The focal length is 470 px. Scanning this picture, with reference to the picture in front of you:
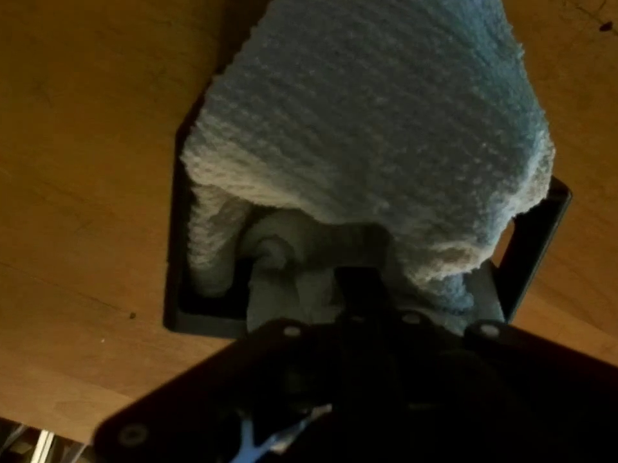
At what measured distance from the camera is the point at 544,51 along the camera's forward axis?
0.887ft

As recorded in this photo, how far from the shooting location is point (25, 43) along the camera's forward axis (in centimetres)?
24.6

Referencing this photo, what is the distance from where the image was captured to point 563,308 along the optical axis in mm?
358

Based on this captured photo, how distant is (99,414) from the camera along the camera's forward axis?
1.253 ft

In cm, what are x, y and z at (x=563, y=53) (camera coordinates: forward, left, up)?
(27.2, -13.9, 9.8)

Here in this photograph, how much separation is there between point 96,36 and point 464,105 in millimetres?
206

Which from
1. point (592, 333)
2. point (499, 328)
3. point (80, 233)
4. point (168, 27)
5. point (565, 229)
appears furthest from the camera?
point (592, 333)

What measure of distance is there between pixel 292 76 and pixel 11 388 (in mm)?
368

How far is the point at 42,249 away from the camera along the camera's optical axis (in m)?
0.31

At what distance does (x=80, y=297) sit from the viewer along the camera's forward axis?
326 mm

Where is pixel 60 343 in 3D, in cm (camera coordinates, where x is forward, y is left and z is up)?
(34.5, 18.8, -8.5)

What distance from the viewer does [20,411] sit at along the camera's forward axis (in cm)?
37.3

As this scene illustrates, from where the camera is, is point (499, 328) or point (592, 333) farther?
point (592, 333)

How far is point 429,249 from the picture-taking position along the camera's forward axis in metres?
0.14

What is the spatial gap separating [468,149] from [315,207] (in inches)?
1.82

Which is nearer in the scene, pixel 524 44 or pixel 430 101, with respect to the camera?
pixel 430 101

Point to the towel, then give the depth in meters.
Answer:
[373, 116], 0.136 meters

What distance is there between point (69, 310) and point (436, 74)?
0.30 metres
